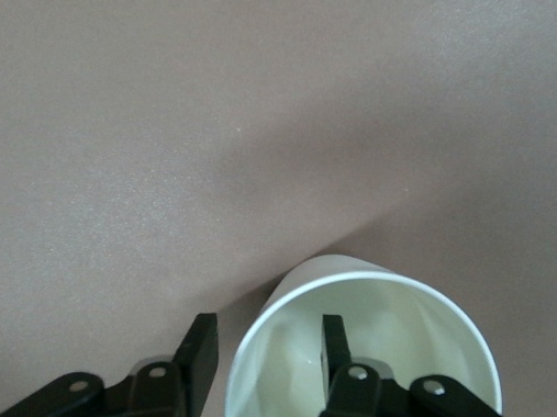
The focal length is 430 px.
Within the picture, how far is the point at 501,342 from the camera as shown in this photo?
199 mm

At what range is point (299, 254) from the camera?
19.9 cm

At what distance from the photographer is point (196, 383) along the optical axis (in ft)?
0.441

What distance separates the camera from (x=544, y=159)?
19.3 cm

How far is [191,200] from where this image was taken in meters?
0.198

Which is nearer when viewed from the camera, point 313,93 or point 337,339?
point 337,339

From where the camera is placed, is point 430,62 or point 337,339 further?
point 430,62

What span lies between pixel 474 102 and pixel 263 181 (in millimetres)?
105

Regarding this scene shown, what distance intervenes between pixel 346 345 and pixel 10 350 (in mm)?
164

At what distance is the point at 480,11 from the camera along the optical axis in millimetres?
189

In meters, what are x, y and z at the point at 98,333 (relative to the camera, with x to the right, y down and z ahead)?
(-0.084, 0.058, 0.204)

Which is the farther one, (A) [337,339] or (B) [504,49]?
(B) [504,49]

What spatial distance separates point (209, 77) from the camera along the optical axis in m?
0.194

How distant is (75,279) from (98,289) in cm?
1.2

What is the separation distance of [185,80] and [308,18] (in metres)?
0.063

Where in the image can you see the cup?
(422, 308)

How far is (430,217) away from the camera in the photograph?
7.72 inches

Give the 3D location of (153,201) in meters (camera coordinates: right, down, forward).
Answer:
(-0.058, -0.003, 0.199)
